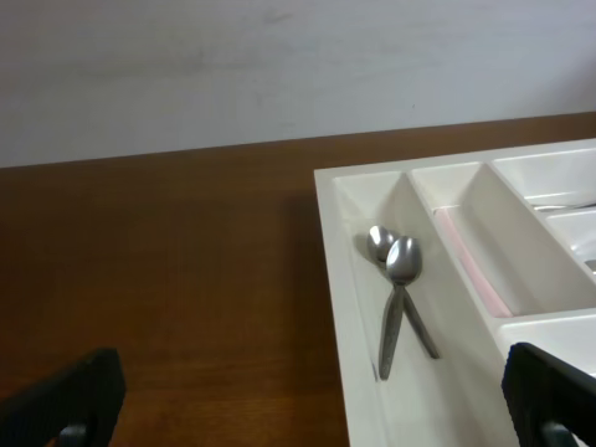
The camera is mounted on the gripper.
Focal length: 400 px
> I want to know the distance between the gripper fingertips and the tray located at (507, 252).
Approximately 31.3 centimetres.
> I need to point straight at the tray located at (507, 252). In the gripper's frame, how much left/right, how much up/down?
Right: 17.0 centimetres; down: 10.8 centimetres.
